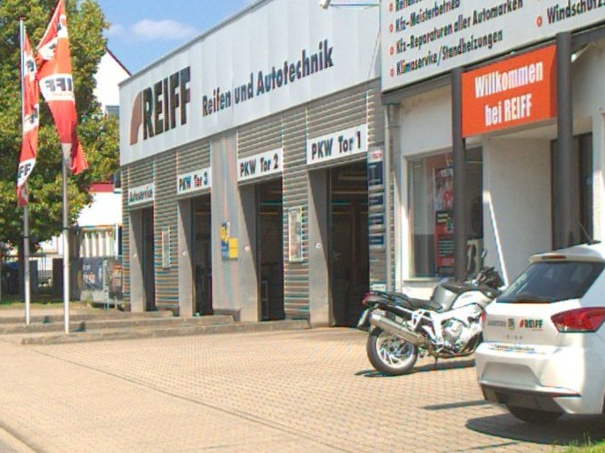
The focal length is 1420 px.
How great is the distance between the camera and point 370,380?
16142mm

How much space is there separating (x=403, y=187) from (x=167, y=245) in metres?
15.3

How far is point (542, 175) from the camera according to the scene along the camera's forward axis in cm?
2209

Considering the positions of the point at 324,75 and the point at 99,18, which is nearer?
the point at 324,75

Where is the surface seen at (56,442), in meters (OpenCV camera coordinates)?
(-2.12, 1.79, 12.13)

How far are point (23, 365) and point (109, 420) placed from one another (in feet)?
26.0

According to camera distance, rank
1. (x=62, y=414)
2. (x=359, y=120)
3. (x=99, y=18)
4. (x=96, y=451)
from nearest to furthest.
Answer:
(x=96, y=451)
(x=62, y=414)
(x=359, y=120)
(x=99, y=18)

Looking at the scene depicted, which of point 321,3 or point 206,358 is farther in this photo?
point 321,3

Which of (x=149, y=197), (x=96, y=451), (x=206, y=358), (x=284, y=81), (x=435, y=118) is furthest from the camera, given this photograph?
(x=149, y=197)

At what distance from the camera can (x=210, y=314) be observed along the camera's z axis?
33490 millimetres

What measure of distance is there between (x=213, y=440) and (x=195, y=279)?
25596 mm

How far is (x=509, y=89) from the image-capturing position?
20.4 meters

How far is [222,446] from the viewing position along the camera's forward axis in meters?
11.7

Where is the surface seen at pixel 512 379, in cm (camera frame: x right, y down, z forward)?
(162, 114, 1125)

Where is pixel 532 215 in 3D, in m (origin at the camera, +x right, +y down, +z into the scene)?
(3.43, -0.16, 21.98)

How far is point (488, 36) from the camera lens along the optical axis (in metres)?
21.2

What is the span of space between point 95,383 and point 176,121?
20010 mm

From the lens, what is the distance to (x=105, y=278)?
154 feet

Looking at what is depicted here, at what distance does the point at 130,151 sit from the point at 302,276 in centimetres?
1441

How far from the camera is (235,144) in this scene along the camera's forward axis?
3315cm

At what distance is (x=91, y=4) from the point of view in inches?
2014

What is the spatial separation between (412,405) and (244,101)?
1913 centimetres

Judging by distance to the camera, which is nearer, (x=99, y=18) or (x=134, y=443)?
(x=134, y=443)
